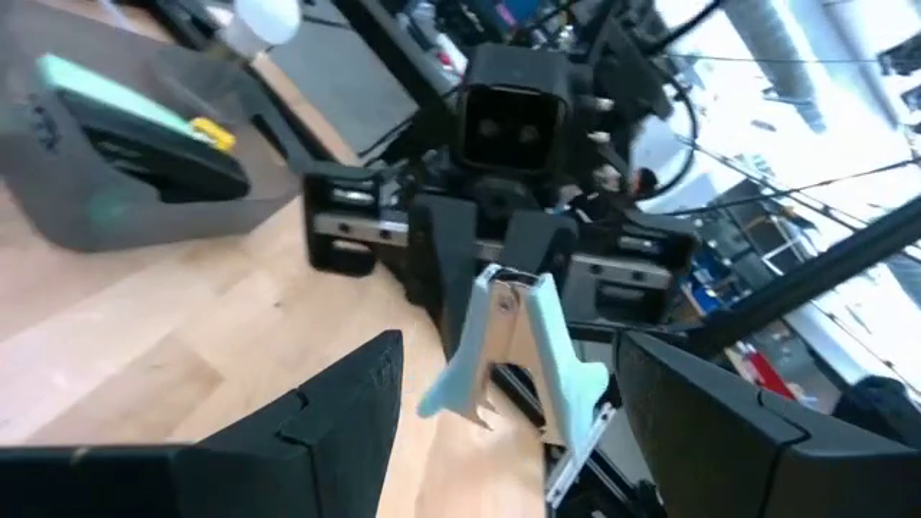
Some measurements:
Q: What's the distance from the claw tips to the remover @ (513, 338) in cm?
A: 1.7 cm
